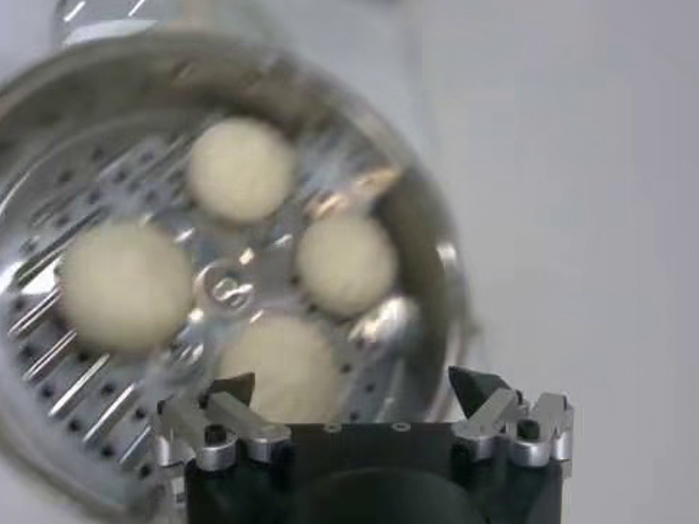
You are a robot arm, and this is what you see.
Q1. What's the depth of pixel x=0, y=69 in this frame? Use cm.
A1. Approximately 47.2 cm.

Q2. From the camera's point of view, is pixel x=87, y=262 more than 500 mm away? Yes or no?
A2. No.

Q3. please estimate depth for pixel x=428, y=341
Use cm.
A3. Approximately 32.2 cm.

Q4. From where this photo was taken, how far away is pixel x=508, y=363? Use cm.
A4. Approximately 57.6 cm.

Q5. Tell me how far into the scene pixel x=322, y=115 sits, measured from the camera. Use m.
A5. Approximately 0.355 m.

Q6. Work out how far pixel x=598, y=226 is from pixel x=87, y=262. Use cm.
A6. Approximately 45.8 cm.

